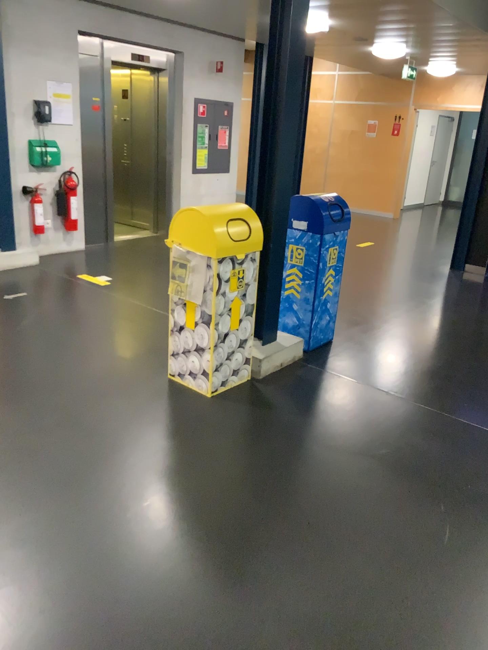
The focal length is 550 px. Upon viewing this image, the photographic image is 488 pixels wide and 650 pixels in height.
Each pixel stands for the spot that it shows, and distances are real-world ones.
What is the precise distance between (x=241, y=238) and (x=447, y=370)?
1.76m

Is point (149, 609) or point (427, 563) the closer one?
point (149, 609)

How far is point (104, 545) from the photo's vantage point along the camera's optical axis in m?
1.98

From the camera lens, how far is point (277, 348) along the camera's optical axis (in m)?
3.71

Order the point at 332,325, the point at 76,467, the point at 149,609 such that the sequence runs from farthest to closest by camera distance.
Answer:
the point at 332,325
the point at 76,467
the point at 149,609

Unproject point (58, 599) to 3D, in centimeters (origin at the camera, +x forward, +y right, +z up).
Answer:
(175, -59, -90)

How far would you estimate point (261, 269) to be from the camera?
343 centimetres

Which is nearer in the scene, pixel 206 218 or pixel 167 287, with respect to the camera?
pixel 206 218

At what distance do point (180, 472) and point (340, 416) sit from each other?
100 cm

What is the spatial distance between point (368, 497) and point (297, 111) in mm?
2126

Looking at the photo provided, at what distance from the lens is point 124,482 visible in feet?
7.66

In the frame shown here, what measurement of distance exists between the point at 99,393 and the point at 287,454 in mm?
1138

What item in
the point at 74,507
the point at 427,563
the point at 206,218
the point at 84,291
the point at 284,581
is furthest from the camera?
the point at 84,291

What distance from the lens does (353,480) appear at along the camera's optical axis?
2.46m

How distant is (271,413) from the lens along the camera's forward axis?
2.99 m

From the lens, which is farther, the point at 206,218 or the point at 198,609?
the point at 206,218

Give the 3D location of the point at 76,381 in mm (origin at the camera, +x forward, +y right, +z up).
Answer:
(3191, -976, -369)

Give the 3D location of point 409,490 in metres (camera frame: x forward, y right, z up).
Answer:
(2.42, 0.74, -0.76)

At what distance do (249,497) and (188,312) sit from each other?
115 centimetres

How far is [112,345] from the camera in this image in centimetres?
373

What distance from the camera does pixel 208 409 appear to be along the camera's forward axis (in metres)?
3.01

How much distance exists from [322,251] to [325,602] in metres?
2.35

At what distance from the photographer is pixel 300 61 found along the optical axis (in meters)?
3.05
